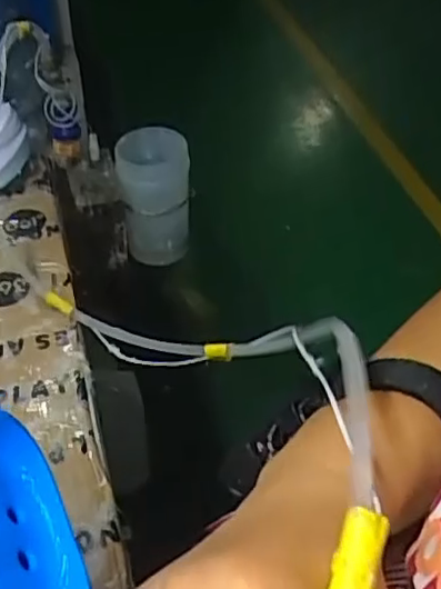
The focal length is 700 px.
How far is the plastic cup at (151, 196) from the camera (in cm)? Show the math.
Endpoints: (151, 126), (151, 266)
True size ~ 14.5 cm
Size in pixels = 266 - 126 = 140 px
Depth = focal length * true size / size in pixels = 700 * 14.5 / 140 = 72.5 cm
